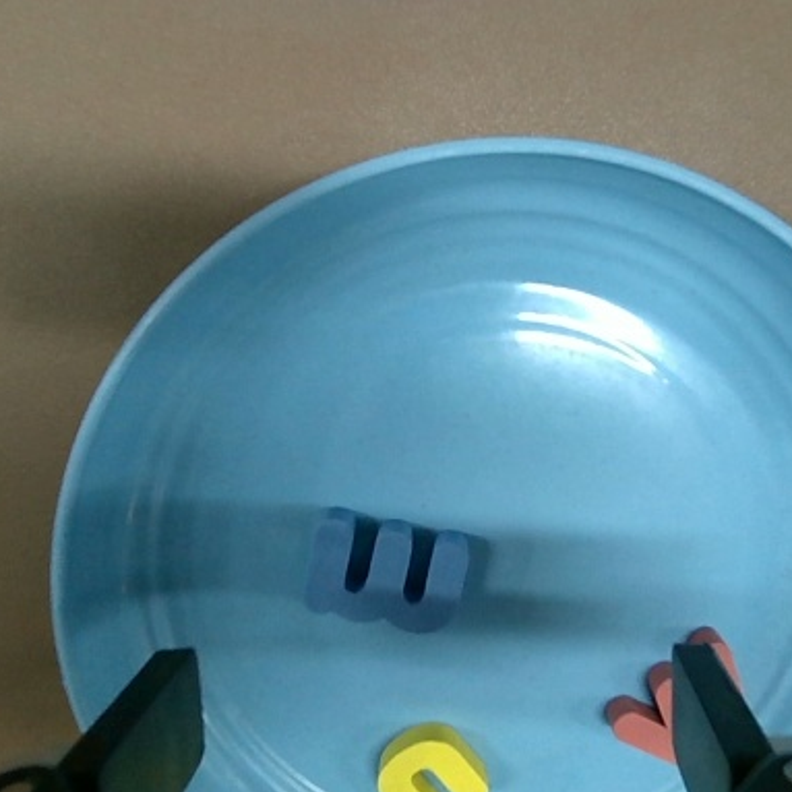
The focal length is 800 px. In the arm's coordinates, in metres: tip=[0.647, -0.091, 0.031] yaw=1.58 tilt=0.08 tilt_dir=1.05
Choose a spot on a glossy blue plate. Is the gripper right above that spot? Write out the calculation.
Glossy blue plate: pixel (561, 352)
Where the gripper would land: (437, 605)
Gap right in the picture ≈ 0.031 m
Gap up in the picture ≈ 0.058 m
Picture right, in the arm's axes = (cos(yaw), sin(yaw)) = (cos(1.58), sin(1.58)) = (-0.009, 1.000)
Picture up, in the arm's axes = (-sin(yaw), cos(yaw)) = (-1.000, -0.009)
Move = gap right * picture right + gap up * picture up = 0.031 * (-0.009, 1.000) + 0.058 * (-1.000, -0.009) = (-0.058, 0.030) m
Target = tip + move = (0.647, -0.091) + (-0.058, 0.030) = (0.589, -0.061) m
Distance to move = sqrt((-0.058)^2 + 0.030^2) = 0.065 m
Lined up (within 0.02 m)? 0.065 >= 0.02, so no
